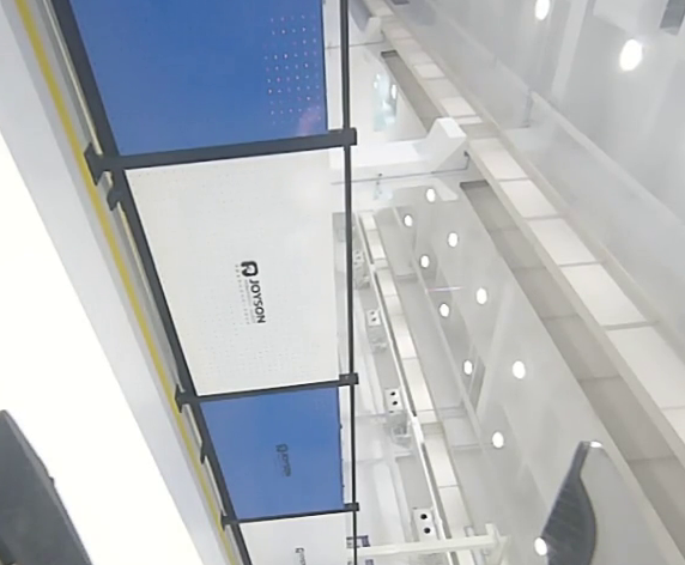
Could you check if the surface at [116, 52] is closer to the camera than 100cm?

Nope.

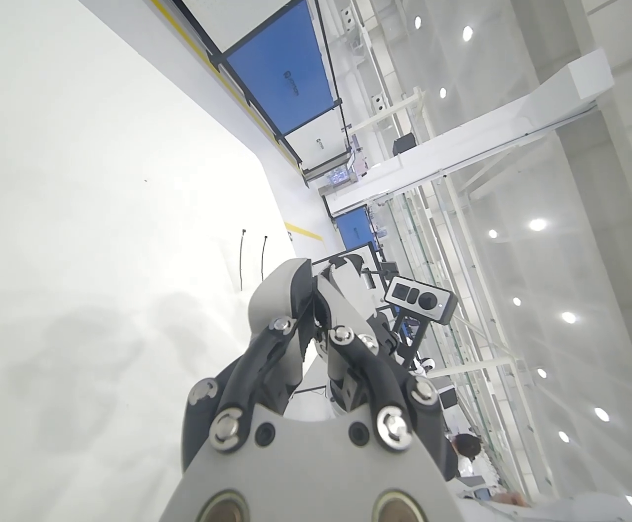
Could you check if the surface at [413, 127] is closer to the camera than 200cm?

Nope.

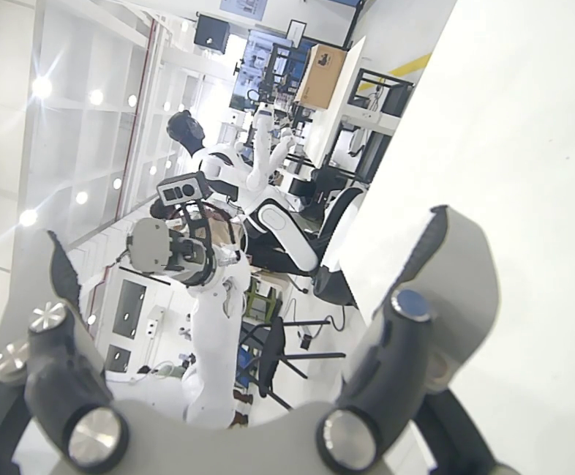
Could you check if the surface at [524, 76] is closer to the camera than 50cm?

Yep.

